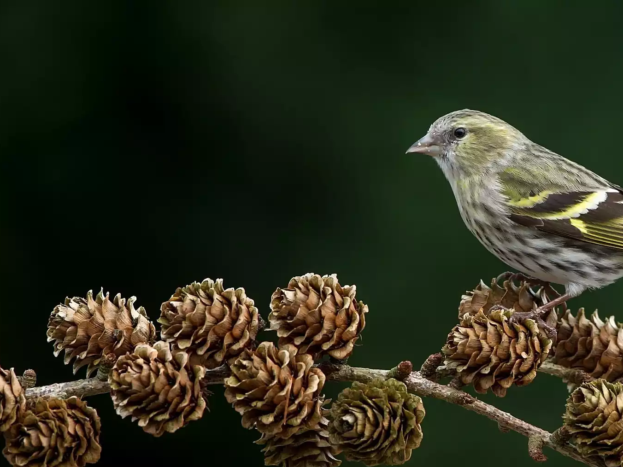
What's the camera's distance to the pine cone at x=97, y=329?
The camera sees the pine cone at x=97, y=329 at a depth of 0.399 meters.
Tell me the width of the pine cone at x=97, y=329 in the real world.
For the pine cone at x=97, y=329, the width is 0.026 meters.
